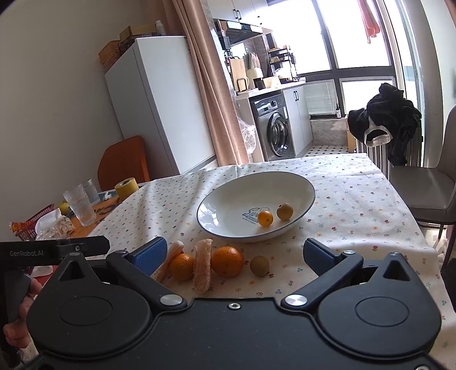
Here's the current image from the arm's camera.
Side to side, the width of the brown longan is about 0.025 m.
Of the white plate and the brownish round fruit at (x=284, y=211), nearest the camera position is the brownish round fruit.
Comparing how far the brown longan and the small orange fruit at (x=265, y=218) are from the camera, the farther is the small orange fruit.
